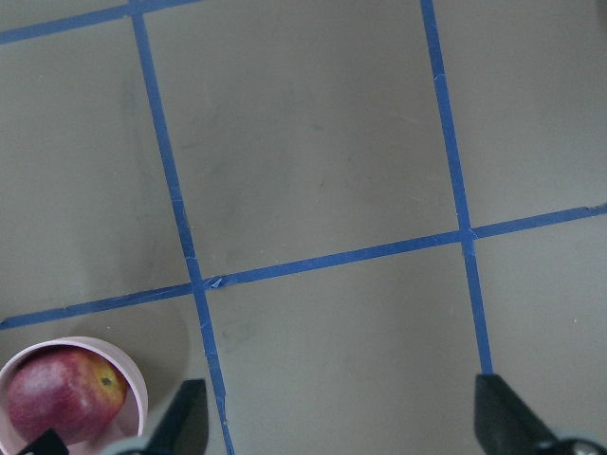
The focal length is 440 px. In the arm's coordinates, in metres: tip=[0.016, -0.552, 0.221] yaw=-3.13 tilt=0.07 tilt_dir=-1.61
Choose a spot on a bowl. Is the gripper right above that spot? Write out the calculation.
Bowl: at (127, 424)
Where the gripper would land: (321, 288)
Error right in the image ~ -0.166 m
Error up in the image ~ -0.111 m
Image right, in the arm's axes = (cos(yaw), sin(yaw)) = (cos(-3.13), sin(-3.13)) = (-1.000, -0.012)
Image up, in the arm's axes = (-sin(yaw), cos(yaw)) = (0.012, -1.000)
Move = error right * image right + error up * image up = -0.166 * (-1.000, -0.012) + (-0.111) * (0.012, -1.000) = (0.165, 0.113) m
New position = tip + move = (0.016, -0.552) + (0.165, 0.113) = (0.181, -0.439) m
Distance to move = sqrt(0.165**2 + 0.113**2) = 0.200 m
Lined up (within 0.02 m)? 0.200 >= 0.02, so no
